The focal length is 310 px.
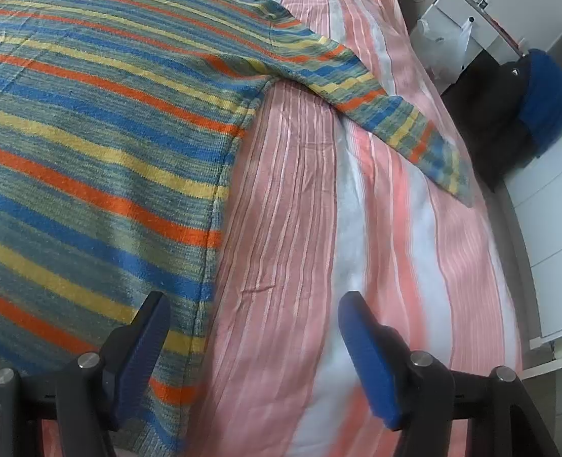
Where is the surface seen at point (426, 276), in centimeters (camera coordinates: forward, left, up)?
(22.0, -11.2, -3.7)

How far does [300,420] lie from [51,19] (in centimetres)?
37.3

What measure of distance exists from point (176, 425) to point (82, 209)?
0.392 feet

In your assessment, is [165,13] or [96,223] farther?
[165,13]

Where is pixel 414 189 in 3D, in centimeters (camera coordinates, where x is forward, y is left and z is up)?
(26.7, -12.3, 3.4)

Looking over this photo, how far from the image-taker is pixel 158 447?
0.391 ft

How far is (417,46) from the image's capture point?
122.0cm

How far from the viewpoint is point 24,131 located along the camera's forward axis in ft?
0.436

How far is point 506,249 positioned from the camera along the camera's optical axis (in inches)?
57.21

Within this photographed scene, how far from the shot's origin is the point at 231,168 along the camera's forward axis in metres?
0.186

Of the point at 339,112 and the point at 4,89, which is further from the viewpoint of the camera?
the point at 339,112

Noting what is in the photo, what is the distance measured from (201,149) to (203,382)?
0.134 meters

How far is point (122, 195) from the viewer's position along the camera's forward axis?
0.489 ft

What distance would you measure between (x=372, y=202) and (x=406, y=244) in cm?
4.4

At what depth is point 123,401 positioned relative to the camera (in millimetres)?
60

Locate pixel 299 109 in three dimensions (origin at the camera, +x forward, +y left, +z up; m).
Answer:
(0.258, -0.018, 0.104)

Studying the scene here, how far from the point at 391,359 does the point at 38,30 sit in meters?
0.331

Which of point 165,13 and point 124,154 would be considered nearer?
point 124,154

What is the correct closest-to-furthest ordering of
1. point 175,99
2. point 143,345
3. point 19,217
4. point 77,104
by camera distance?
1. point 143,345
2. point 19,217
3. point 77,104
4. point 175,99

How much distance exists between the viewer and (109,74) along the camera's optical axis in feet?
0.581

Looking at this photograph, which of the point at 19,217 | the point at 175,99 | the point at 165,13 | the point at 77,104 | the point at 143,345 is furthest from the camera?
the point at 165,13

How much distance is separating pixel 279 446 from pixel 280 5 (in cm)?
47.4

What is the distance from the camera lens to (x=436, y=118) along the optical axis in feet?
1.271
